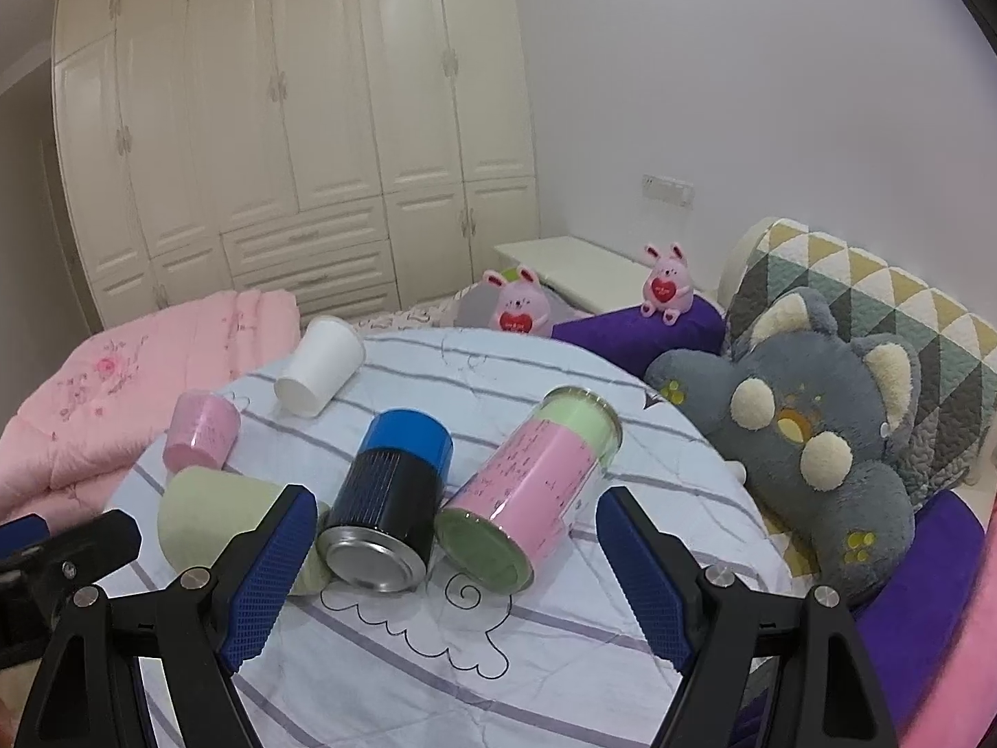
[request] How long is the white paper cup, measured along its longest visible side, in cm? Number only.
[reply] 10.4
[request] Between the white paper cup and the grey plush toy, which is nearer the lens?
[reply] white paper cup
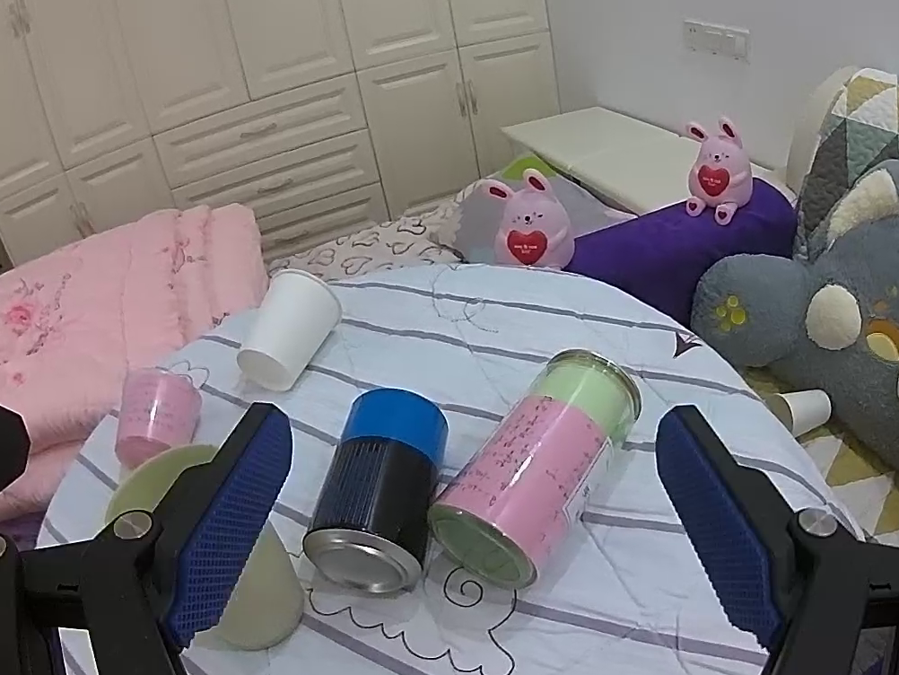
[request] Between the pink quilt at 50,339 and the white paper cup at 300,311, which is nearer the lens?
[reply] white paper cup
